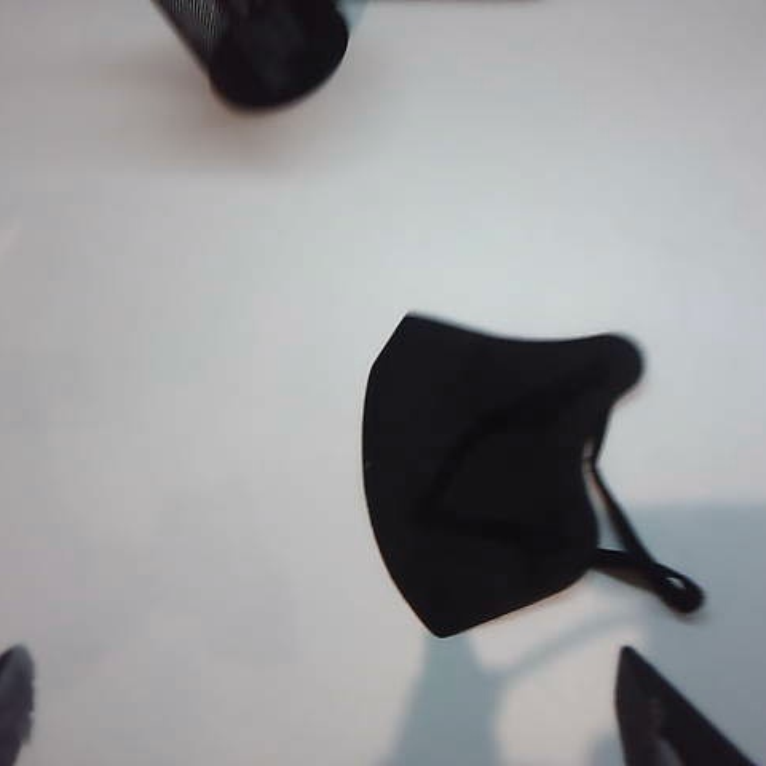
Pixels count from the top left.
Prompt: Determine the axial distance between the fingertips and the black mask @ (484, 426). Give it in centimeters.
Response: approximately 16.9 cm

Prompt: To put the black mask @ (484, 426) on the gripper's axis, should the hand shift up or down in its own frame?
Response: down

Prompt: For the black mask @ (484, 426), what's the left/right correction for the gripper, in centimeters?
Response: right: 4.2 cm

